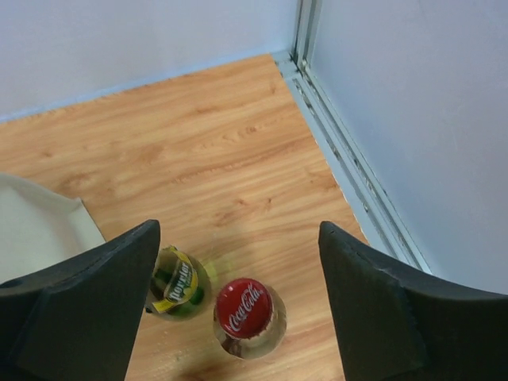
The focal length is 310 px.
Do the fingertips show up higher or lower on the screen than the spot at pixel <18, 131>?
lower

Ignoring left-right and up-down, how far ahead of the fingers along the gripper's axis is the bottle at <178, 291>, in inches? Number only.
0.9

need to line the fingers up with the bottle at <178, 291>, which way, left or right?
left

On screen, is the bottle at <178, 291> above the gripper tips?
no

